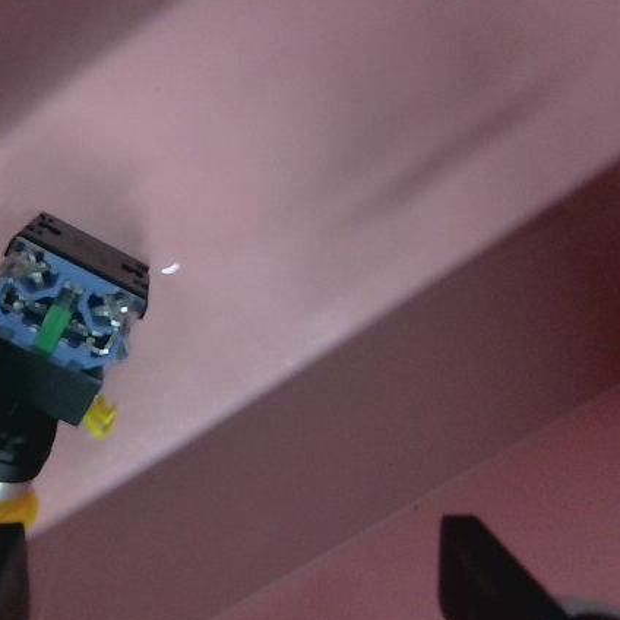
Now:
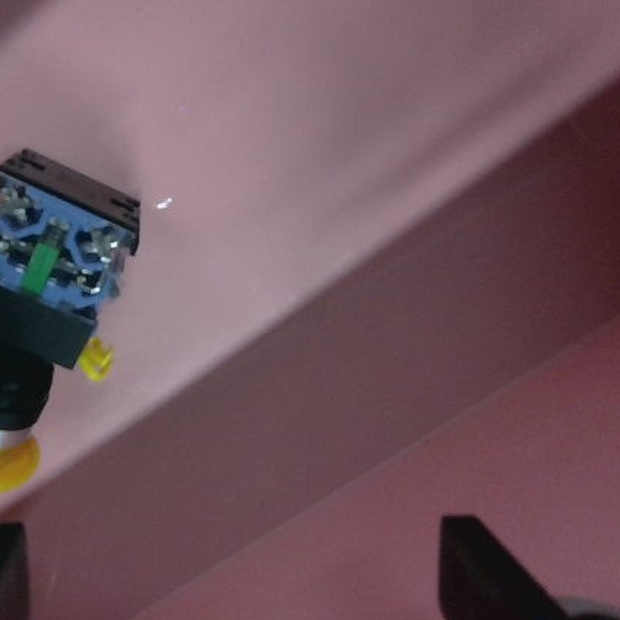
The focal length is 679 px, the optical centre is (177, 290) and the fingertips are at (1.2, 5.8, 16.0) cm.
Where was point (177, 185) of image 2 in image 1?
[185, 251]
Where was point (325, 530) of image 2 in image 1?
[311, 590]
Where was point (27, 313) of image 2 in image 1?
[37, 371]
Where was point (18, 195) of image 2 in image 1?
[35, 259]
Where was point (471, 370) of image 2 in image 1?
[466, 436]
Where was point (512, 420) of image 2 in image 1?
[505, 486]
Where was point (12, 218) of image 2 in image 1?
[29, 281]
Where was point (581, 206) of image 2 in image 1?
[571, 281]
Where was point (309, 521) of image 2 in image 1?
[295, 581]
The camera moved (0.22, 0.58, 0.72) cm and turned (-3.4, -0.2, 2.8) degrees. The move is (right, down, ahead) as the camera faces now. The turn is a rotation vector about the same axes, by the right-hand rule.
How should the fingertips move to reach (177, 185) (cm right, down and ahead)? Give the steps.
In image 1: (185, 251)
Lens distortion: small
Without the rotation = (185, 251) rotated by (3.4, 0.2, -2.8) degrees = (185, 210)
Parallax in y = 210 - 185 = 25 px
Pixels from centre = 210 - 290 = -80 px
Depth = (focal length · move down - pixels from centre · move ahead) / parallax = (679 · 0.58 - (-80) · 0.72) / 25 = (393.82 - (-57.6)) / 25 = 451.42 / 25 = 18.1 cm
Right of the camera = (x - centre x) · depth / focal length = (177 - 177) · 18.1 / 679 = 0.0 cm
Down from the camera = (y - centre y) · depth / focal length = (185 - 290) · 18.1 / 679 = -2.8 cm
Offset = (right, down, depth) - fingertips = (0.0, -2.8, 18.1) - (1.2, 5.8, 16.0) = (-1.2, -8.6, 2.1) cm
Would closing now pinch that exact spot? no
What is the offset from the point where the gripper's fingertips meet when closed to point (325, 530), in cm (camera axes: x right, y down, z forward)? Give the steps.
In image 1: (311, 590)
Lens distortion: small
Without the rotation = (311, 590) rotated by (3.4, 0.2, -2.8) degrees = (323, 537)
Parallax in y = 537 - 530 = 7 px, too small to triangulate
Depth by eye ≈ 20.2 cm
Right of the camera = (x - centre x) · depth / focal length = (325 - 177) · 20.2 / 679 = 4.4 cm
Down from the camera = (y - centre y) · depth / focal length = (530 - 290) · 20.2 / 679 = 7.1 cm
Offset = (right, down, depth) - fingertips = (4.4, 7.1, 20.2) - (1.2, 5.8, 16.0) = (3.2, 1.3, 4.2) cm
Would closing now pinch that exact spot? no
